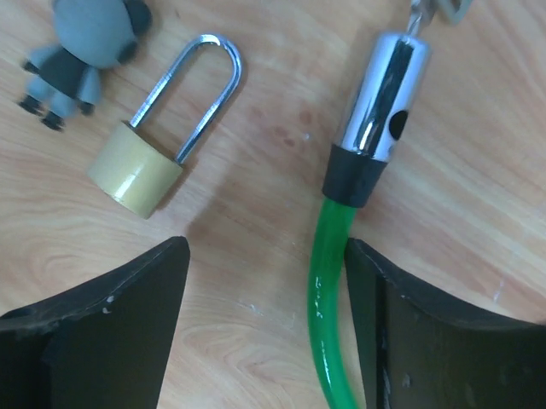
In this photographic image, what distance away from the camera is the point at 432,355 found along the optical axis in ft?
0.202

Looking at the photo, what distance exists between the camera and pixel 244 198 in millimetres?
150

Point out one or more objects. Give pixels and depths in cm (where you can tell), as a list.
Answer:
- small brass padlock (136, 177): 13.8 cm
- green cable (328, 298)
- grey panda keychain (86, 38): 12.5 cm

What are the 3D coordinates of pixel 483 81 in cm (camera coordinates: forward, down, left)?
(13.3, -4.5, -7.7)

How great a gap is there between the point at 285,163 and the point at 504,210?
89mm

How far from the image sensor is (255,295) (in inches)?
6.27

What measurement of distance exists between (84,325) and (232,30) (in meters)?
0.110

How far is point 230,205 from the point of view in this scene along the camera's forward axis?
151mm

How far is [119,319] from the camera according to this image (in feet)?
0.291

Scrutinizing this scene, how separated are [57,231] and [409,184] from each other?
149 mm

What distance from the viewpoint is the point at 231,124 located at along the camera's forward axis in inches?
5.63

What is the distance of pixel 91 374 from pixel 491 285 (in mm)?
149

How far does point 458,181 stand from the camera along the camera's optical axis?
142 millimetres

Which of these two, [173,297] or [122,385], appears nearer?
[122,385]

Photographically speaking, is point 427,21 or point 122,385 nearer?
point 122,385

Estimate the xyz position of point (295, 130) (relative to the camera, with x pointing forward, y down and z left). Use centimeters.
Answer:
(14.2, -2.9, -0.9)

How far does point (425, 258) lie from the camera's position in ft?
0.492
